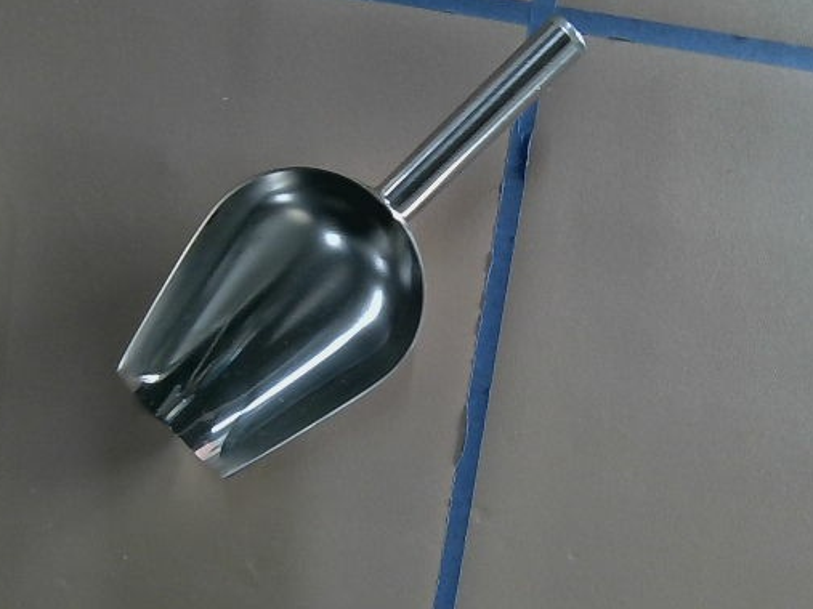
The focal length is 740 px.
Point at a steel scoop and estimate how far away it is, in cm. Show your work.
Pixel: (289, 306)
Opposite edges: (167, 424), (569, 23)
Size in pixels = sqrt((569 - 167)^2 + (424 - 23)^2) = 568 px
Real size ≈ 23.5 cm
Distance from the camera = focal length * real size / size in pixels = 740 * 23.5 / 568 = 30.6 cm
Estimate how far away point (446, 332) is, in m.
0.344
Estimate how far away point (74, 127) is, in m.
0.331
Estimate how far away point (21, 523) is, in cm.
35.2
